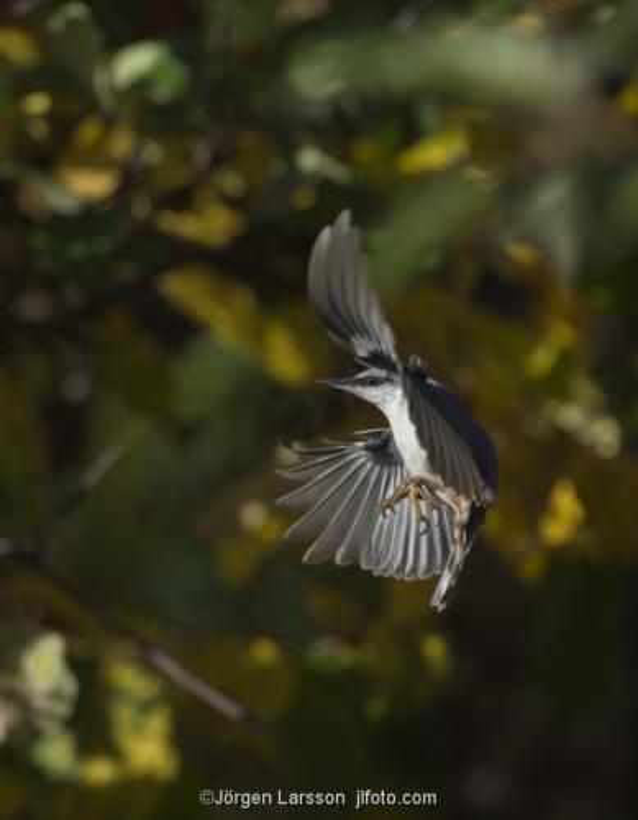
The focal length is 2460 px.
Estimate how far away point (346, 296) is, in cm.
105.1
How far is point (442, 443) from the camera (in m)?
1.01
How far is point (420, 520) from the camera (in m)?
1.13
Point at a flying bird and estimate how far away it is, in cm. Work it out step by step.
Location: (399, 461)
Edges: (340, 215), (438, 609)
Size in the image = √((438 - 340)² + (609 - 215)²) = 406 px
True size ≈ 18.0 cm
Distance = focal length × true size / size in the image = 2460 × 18.0 / 406 = 109.1 cm
